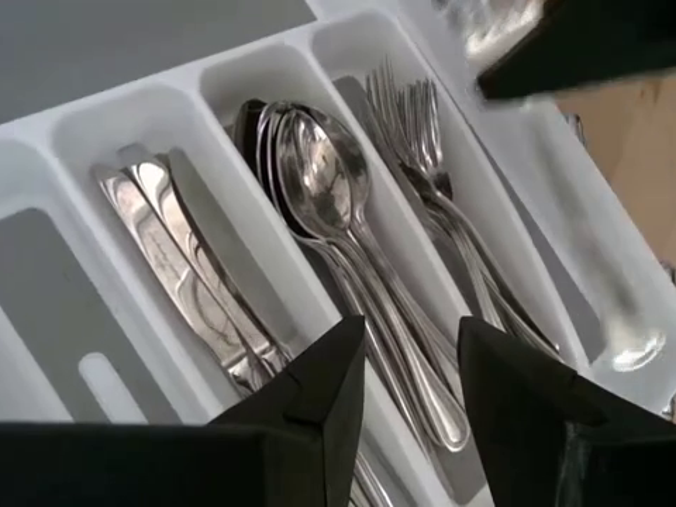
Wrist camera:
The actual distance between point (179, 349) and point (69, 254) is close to 7.4 cm.
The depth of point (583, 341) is 28.9 cm.
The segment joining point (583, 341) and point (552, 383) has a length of 25.8 cm.
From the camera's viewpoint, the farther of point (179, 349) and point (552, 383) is point (179, 349).
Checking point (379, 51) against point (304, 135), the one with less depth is point (304, 135).
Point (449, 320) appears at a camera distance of 23.2 cm.
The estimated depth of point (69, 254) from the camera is 20.3 cm.
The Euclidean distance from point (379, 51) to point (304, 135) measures 8.4 cm.
